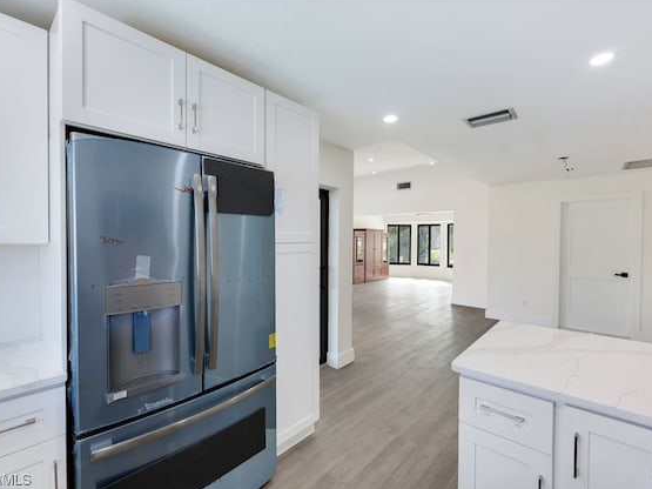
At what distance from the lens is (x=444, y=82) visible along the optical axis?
6.67 ft

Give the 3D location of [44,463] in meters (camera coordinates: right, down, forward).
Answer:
(-1.05, 0.82, 1.18)

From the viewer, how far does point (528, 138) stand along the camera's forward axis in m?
3.15

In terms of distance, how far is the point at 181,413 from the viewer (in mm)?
1426

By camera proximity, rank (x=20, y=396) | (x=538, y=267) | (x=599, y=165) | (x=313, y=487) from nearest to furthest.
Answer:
(x=20, y=396) → (x=313, y=487) → (x=599, y=165) → (x=538, y=267)

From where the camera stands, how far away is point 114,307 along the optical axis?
48.6 inches

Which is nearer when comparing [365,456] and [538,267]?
[365,456]

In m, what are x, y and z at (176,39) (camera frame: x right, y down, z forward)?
(-0.77, -1.06, 1.63)

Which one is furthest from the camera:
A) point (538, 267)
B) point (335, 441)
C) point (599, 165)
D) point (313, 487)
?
point (538, 267)

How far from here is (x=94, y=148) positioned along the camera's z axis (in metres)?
1.20

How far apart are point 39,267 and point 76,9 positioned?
4.09 feet

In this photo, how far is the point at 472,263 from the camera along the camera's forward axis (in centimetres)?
653

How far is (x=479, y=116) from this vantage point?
103 inches

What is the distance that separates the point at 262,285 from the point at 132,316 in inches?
25.8

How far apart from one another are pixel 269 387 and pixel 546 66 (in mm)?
2447

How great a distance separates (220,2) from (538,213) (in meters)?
5.72

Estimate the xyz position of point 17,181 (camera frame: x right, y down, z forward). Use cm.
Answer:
(-133, -27, 137)

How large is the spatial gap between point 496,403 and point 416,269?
36.1 ft

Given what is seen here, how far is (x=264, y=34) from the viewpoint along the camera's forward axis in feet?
5.16

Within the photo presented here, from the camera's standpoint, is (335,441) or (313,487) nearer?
(313,487)

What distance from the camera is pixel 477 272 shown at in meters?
6.48

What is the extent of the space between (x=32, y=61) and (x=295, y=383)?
7.21 feet

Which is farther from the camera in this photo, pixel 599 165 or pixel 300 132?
pixel 599 165
